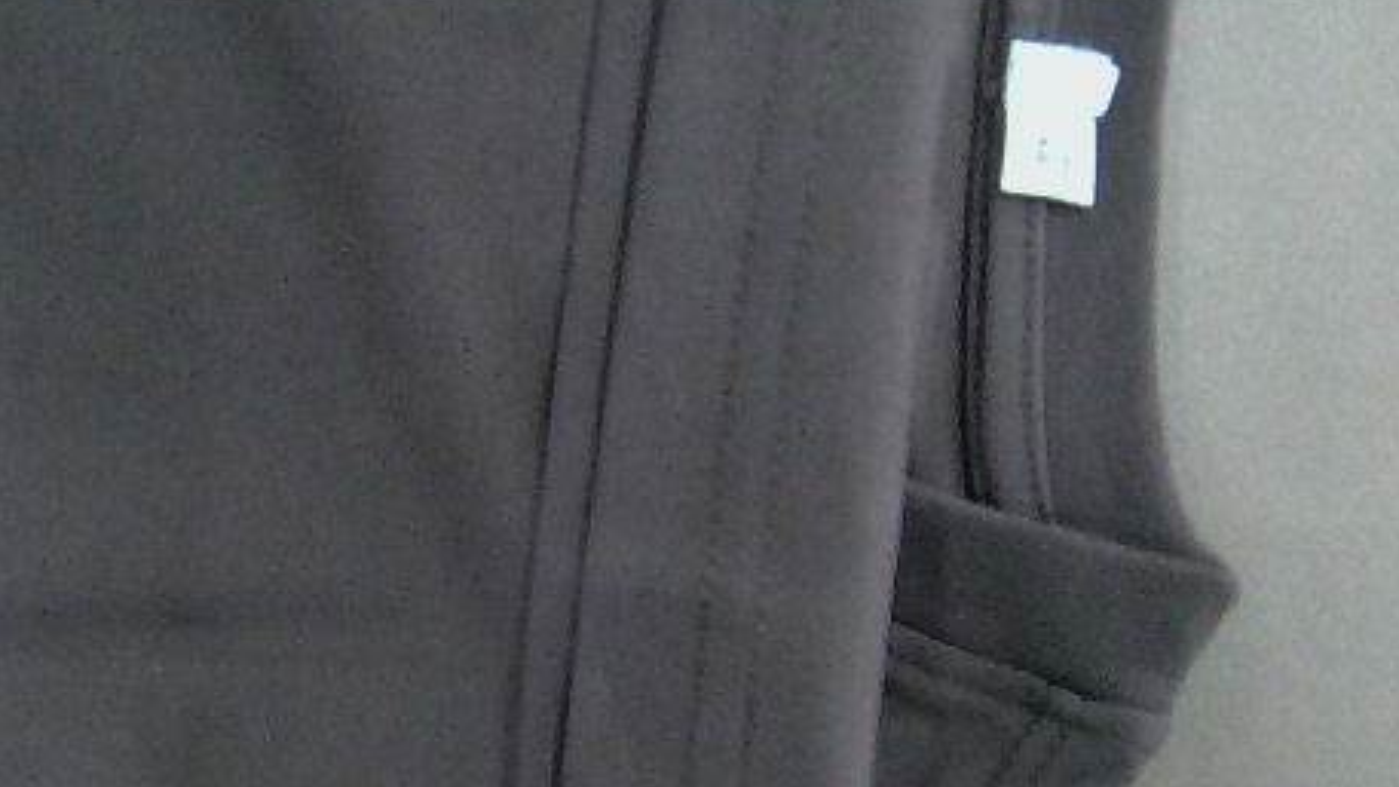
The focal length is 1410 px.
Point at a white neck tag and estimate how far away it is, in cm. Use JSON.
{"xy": [1054, 124], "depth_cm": 17.3}
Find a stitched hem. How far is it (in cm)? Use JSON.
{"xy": [595, 626], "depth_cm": 16.9}
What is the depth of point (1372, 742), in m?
0.17
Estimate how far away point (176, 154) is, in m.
0.17
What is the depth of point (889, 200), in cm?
17.0
